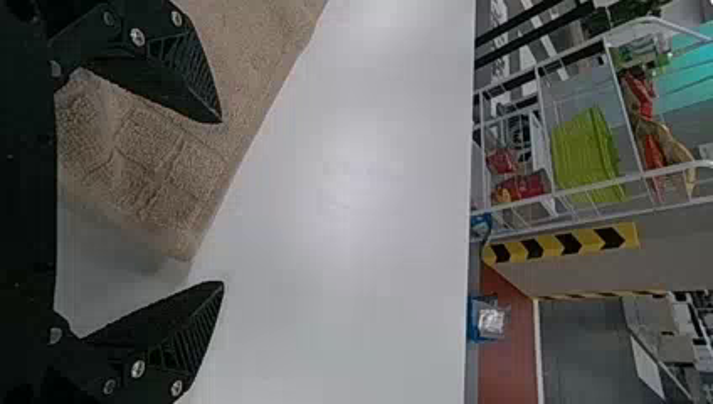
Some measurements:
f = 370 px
Which is nearer to the camera, would you say: point (142,287) or point (668,111)?
=> Point (142,287).
Compute the depth of point (392,298) in camera coordinates. No need to be exact.
=> It's 31 centimeters away.
I'd like the distance from the camera to point (606,305). No need to be exact.
=> That's 443 centimeters.
Point (651,194) and point (498,327): which of them is farther from the lens?
=> It's point (498,327).
how far away is point (167,241) from the camera in this shot
No need to be exact.
=> 19 centimeters.
